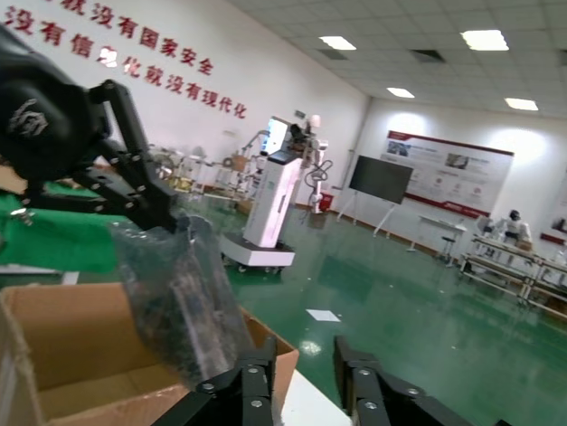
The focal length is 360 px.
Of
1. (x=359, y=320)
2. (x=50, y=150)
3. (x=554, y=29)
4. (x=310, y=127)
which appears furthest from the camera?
(x=554, y=29)

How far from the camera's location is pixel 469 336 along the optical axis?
3.369 meters

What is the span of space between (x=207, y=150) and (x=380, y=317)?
178.12 inches

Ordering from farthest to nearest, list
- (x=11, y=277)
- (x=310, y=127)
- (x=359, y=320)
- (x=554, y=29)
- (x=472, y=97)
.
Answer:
(x=472, y=97) > (x=554, y=29) > (x=310, y=127) > (x=359, y=320) > (x=11, y=277)

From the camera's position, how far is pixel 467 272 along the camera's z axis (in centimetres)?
606.3

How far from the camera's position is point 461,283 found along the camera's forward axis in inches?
217.91

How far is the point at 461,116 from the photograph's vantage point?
6.648 meters

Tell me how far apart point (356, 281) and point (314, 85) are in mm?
4830

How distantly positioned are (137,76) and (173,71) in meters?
0.576

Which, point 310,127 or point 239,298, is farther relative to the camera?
point 310,127

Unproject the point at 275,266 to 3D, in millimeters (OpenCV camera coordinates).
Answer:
(-78, 513, 3411)

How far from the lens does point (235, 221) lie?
17.253 feet

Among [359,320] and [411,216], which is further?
[411,216]

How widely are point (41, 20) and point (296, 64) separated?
4215mm

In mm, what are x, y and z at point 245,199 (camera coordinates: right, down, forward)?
(-660, -235, 6194)

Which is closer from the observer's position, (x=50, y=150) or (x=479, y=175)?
(x=50, y=150)

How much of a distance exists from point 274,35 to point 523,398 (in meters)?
6.569

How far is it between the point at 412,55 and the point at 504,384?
15.578 ft

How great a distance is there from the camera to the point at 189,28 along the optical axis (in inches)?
231.16

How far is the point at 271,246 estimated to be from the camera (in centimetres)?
341.1

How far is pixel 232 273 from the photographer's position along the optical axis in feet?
10.463

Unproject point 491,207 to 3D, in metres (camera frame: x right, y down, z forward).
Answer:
(3.626, -0.094, 6.102)

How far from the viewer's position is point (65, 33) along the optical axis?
500.4 cm
